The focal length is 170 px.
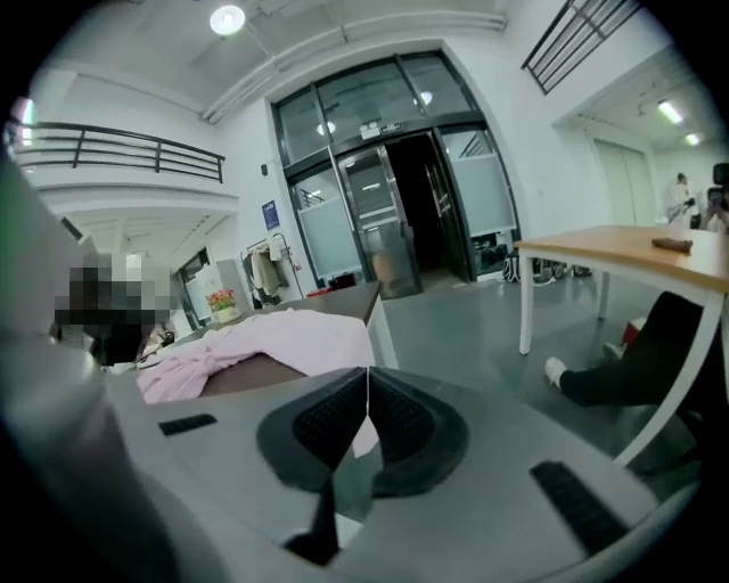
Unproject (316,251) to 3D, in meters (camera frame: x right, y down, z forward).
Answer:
(-0.896, -0.594, 2.930)

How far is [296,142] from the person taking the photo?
2.53m

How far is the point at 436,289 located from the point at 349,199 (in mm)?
2001

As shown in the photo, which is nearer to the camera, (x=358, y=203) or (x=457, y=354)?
(x=457, y=354)

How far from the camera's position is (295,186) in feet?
8.90

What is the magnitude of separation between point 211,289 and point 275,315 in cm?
343.0

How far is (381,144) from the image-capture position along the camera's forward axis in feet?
7.21

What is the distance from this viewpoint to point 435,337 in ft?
4.85

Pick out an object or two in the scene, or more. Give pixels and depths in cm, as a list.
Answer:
- robe (272, 335): 38.4 cm

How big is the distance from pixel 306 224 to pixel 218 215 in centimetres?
193.6

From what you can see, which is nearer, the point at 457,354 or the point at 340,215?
the point at 457,354

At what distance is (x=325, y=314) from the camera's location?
444 millimetres

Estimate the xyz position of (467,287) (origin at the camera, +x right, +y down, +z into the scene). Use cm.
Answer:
(149.5, 4.3, 233.5)

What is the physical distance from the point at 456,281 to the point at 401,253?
1.09 meters

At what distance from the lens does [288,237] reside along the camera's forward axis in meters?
2.58

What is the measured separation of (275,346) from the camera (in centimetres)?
32.4

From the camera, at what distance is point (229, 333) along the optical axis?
0.54 meters
